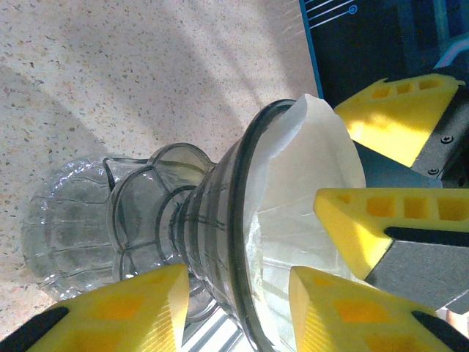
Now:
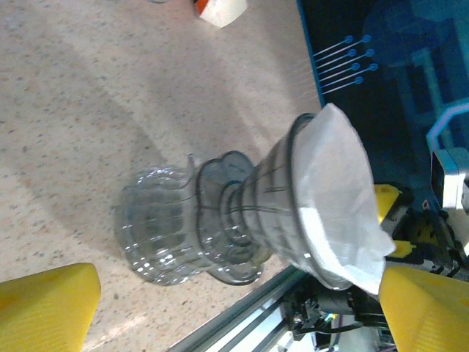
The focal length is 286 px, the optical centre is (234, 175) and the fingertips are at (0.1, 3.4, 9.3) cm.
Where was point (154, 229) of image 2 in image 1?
[74, 260]
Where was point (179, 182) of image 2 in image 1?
[105, 192]
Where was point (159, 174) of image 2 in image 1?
[82, 174]
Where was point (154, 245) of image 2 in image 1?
[78, 279]
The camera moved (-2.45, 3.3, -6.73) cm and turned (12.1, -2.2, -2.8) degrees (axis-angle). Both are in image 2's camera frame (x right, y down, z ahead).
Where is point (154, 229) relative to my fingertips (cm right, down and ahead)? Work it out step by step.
Same point in image 1: (74, 260)
Lens distortion: small
Corrected for the turn = (74, 260) rotated by (-12.1, 2.2, 2.8) degrees = (69, 320)
Disparity in y = 320 - 229 = 91 px
Pixels from centre = 320 - 175 = 145 px
Depth = (focal length · move down - pixels from centre · move ahead) / disparity = (286 · 3.3 - 145 · (-6.73)) / 91 = (943.8 - (-975.85)) / 91 = 1919.65 / 91 = 21.1 cm
Right of the camera = (x - centre x) · depth / focal length = (154 - 234) · 21.1 / 286 = -5.9 cm
Down from the camera = (y - centre y) · depth / focal length = (229 - 175) · 21.1 / 286 = 4.0 cm
From the fingertips = (right, down, depth) - fingertips = (-5.9, 4.0, 21.1) - (0.1, 3.4, 9.3) = (-6.0, 0.6, 11.8) cm
Between the fingers? no
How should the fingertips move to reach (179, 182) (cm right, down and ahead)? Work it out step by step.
Same point in image 1: (105, 192)
Lens distortion: small
Corrected for the turn = (105, 192) rotated by (-12.1, 2.2, 2.8) degrees = (112, 247)
Disparity in x = 112 - 179 = -67 px
Pixels from centre = 112 - 234 = -122 px
Depth = (focal length · move right - pixels from centre · move ahead) / disparity = (286 · (-2.45) - (-122) · (-6.73)) / (-67) = (-700.7 - 821.06) / (-67) = -1521.76 / (-67) = 22.7 cm
Right of the camera = (x - centre x) · depth / focal length = (179 - 234) · 22.7 / 286 = -4.4 cm
Down from the camera = (y - centre y) · depth / focal length = (182 - 175) · 22.7 / 286 = 0.6 cm
From the fingertips = (right, down, depth) - fingertips = (-4.4, 0.6, 22.7) - (0.1, 3.4, 9.3) = (-4.5, -2.8, 13.4) cm
Between the fingers? no
